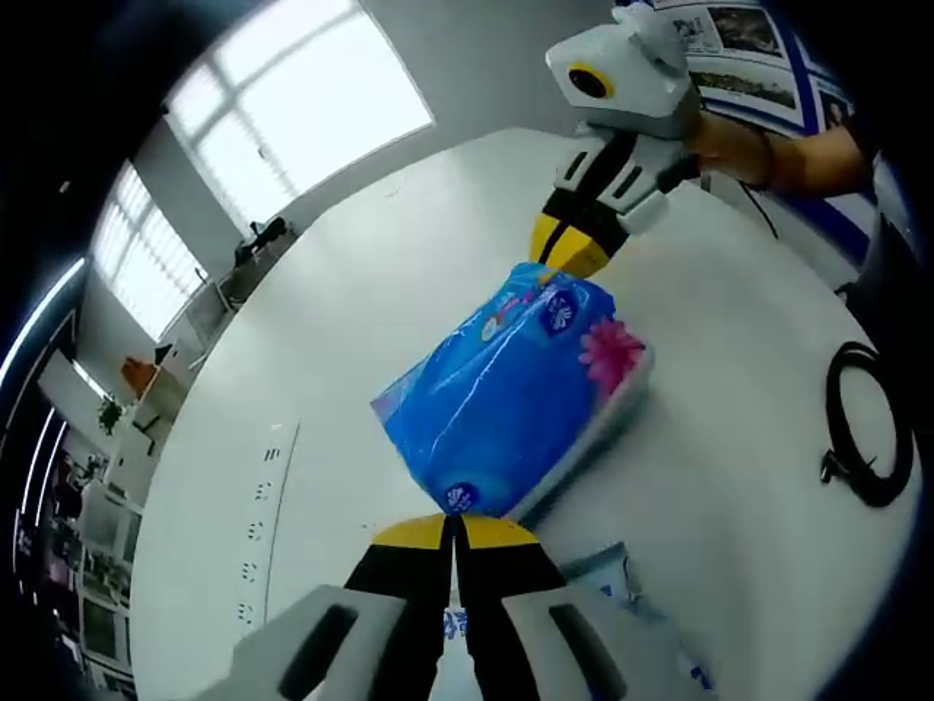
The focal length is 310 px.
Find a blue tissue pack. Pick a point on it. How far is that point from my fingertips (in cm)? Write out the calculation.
Where the fingertips would meet: at (455, 489), depth ≈ 12.4 cm
Blue tissue pack: at (491, 409), depth ≈ 11.8 cm
Ahead = object depth - fingertip depth = 11.8 - 12.4 = -0.6 cm
Right of the fingertips ≈ 1.4 cm
Down from the fingertips ≈ -3.5 cm
Straight-line distance = √(ahead² + right² + down²) = √((-0.6)² + 1.4² + (-3.5)²) = 3.8 cm
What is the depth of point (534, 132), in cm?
87.5
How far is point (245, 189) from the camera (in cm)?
175.7
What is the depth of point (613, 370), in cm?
12.8
